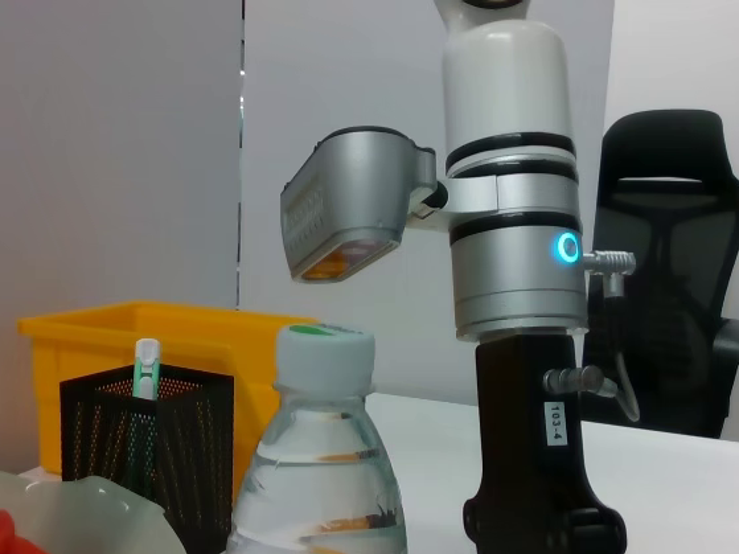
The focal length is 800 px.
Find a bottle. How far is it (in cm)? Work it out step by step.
Pixel: (320, 529)
Edges: (243, 479), (395, 479)
Size in the image = 395 - 243 = 152 px
Actual size ~ 4.9 cm
Distance from the camera = focal length * actual size / size in the image = 800 * 4.9 / 152 = 25.8 cm
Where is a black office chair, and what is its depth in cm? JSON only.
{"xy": [670, 265], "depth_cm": 217.7}
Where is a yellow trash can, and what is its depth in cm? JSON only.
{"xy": [102, 344], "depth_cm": 56.8}
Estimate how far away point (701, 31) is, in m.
2.20
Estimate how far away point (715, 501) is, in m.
0.61
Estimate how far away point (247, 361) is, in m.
0.67
